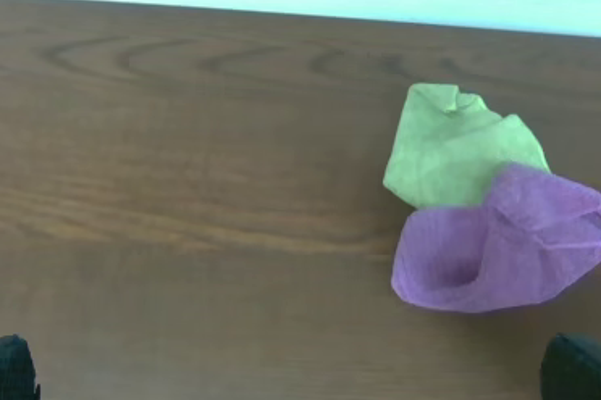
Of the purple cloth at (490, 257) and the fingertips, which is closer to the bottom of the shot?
The fingertips are closer to the bottom edge than the purple cloth at (490, 257).
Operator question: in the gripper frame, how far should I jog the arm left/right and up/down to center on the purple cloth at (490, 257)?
It's 19.1 centimeters right and 19.1 centimeters down.
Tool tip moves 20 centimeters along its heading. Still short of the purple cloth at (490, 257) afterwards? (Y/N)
Y
